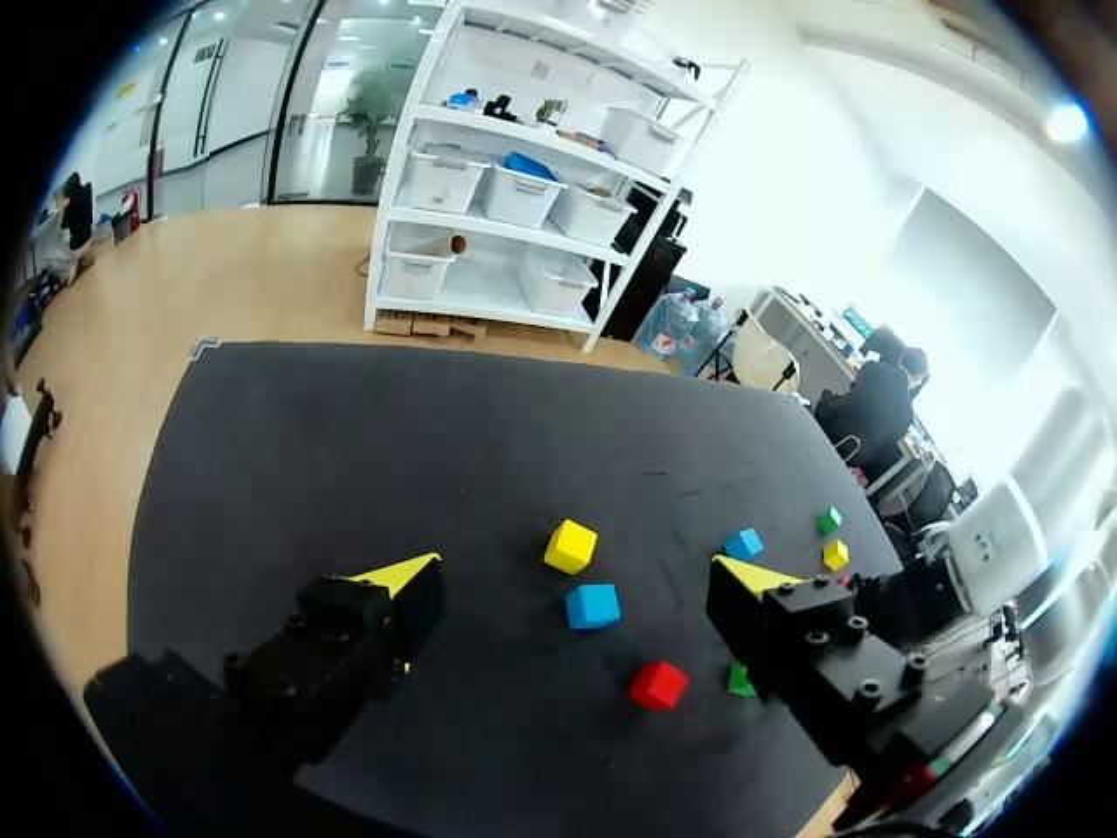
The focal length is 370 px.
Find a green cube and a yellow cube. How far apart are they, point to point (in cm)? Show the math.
Green cube: pixel (831, 519), depth ≈ 47.6 cm
Yellow cube: pixel (568, 554), depth ≈ 27.1 cm
Gap in the image plane ≈ 42.4 cm
Depth gap = 47.6 − 27.1 = 20.5 cm
Total distance = √(gap in the image plane² + depth gap²) = √(42.4² + 20.5²) = 47.1 cm
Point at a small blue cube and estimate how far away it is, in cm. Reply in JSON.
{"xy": [590, 603], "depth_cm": 25.0}
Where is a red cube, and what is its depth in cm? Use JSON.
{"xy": [657, 688], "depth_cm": 21.8}
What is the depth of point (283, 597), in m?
0.175
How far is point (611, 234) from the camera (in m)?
1.461
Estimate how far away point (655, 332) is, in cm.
210.4
